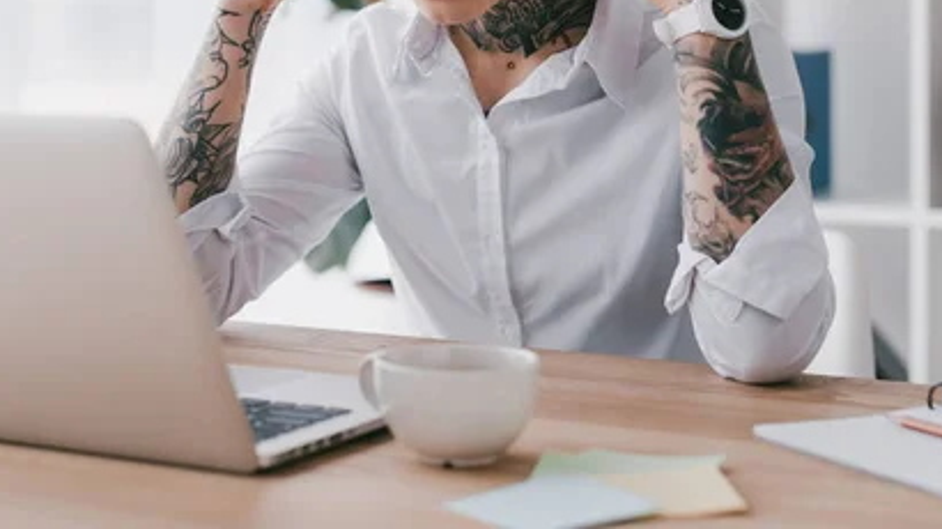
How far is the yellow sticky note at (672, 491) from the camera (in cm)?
95.1
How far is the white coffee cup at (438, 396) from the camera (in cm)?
99.8
